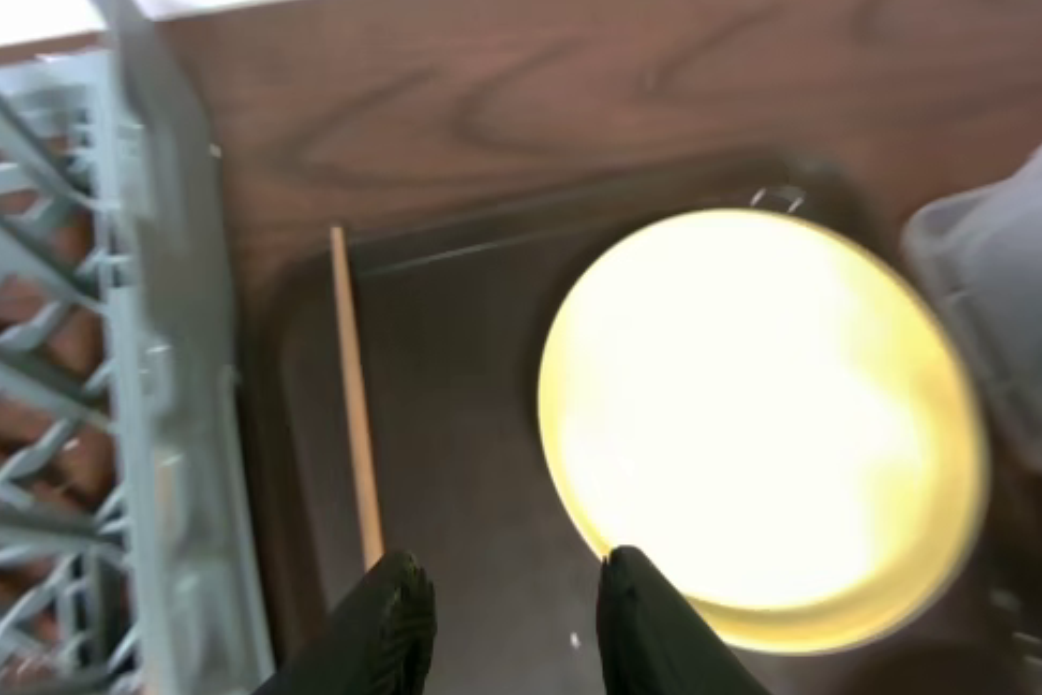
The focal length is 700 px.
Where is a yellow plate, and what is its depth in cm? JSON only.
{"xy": [762, 436], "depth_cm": 30.1}
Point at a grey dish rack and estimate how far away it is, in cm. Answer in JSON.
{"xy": [37, 593], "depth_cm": 24.9}
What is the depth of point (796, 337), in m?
0.317
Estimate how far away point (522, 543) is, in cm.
28.1
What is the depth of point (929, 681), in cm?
27.3
